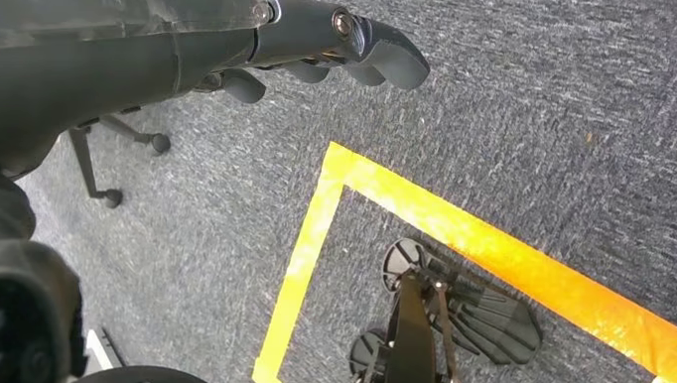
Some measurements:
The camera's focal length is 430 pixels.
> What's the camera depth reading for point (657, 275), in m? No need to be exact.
0.53
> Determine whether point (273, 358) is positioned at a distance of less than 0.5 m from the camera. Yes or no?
no
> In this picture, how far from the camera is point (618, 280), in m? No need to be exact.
0.55
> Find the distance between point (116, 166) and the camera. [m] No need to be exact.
1.39
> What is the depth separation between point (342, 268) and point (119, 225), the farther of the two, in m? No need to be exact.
0.57
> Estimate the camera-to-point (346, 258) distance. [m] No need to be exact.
0.82
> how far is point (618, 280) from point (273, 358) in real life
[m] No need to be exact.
0.71
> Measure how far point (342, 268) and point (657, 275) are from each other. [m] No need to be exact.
0.48
